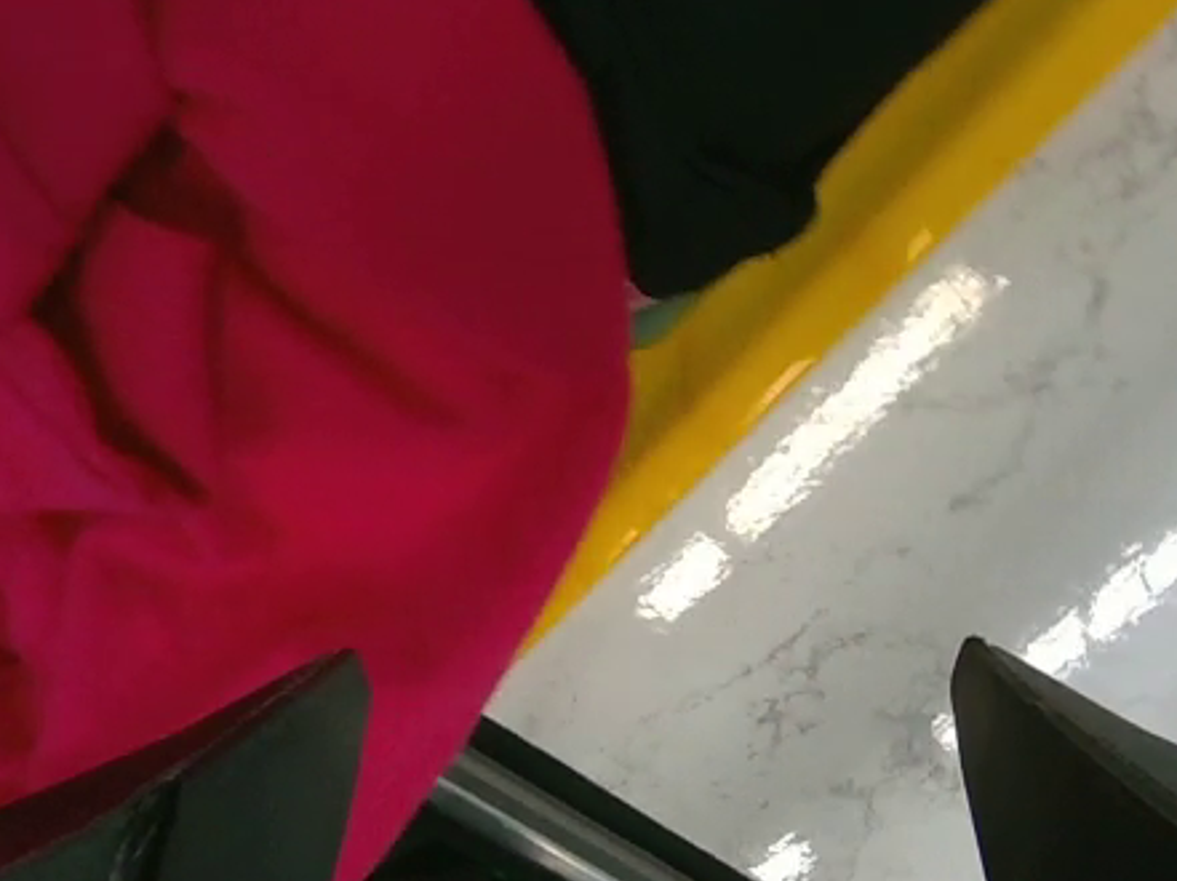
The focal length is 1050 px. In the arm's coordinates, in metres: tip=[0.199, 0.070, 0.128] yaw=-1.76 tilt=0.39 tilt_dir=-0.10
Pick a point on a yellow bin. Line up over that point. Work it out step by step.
Yellow bin: at (972, 118)
Going straight down, the gripper lands at: (668, 503)
Offset right in the image ≈ 0.048 m
Offset up in the image ≈ 0.068 m
Image right, in the arm's axes = (cos(yaw), sin(yaw)) = (cos(-1.76), sin(-1.76)) = (-0.188, -0.982)
Image up, in the arm's axes = (-sin(yaw), cos(yaw)) = (0.982, -0.188)
Move = offset right · image right + offset up · image up = 0.048 · (-0.188, -0.982) + 0.068 · (0.982, -0.188) = (0.058, -0.060) m
Target = tip + move = (0.199, 0.070) + (0.058, -0.060) = (0.257, 0.010) m
Length of the move = √(0.058² + (-0.060)²) = 0.083 m
Lined up before the move (within 0.02 m)? 0.083 ≥ 0.02, so no
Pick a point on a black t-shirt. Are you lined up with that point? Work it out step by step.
Black t-shirt: at (786, 33)
Going straight down, the gripper lands at: (668, 503)
Offset right in the image ≈ 0.018 m
Offset up in the image ≈ 0.081 m
Image right, in the arm's axes = (cos(yaw), sin(yaw)) = (cos(-1.76), sin(-1.76)) = (-0.188, -0.982)
Image up, in the arm's axes = (-sin(yaw), cos(yaw)) = (0.982, -0.188)
Move = offset right · image right + offset up · image up = 0.018 · (-0.188, -0.982) + 0.081 · (0.982, -0.188) = (0.076, -0.033) m
Target = tip + move = (0.199, 0.070) + (0.076, -0.033) = (0.275, 0.037) m
Length of the move = √(0.076² + (-0.033)²) = 0.083 m
Lined up (within 0.02 m)? 0.083 ≥ 0.02, so no
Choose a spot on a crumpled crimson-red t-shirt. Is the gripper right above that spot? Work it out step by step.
Crumpled crimson-red t-shirt: at (196, 303)
Going straight down, the gripper lands at: (668, 503)
Offset right in the image ≈ -0.065 m
Offset up in the image ≈ 0.048 m
Image right, in the arm's axes = (cos(yaw), sin(yaw)) = (cos(-1.76), sin(-1.76)) = (-0.188, -0.982)
Image up, in the arm's axes = (-sin(yaw), cos(yaw)) = (0.982, -0.188)
Move = offset right · image right + offset up · image up = -0.065 · (-0.188, -0.982) + 0.048 · (0.982, -0.188) = (0.059, 0.055) m
Target = tip + move = (0.199, 0.070) + (0.059, 0.055) = (0.258, 0.125) m
Length of the move = √(0.059² + 0.055²) = 0.081 m
Lined up (within 0.02 m)? 0.081 ≥ 0.02, so no
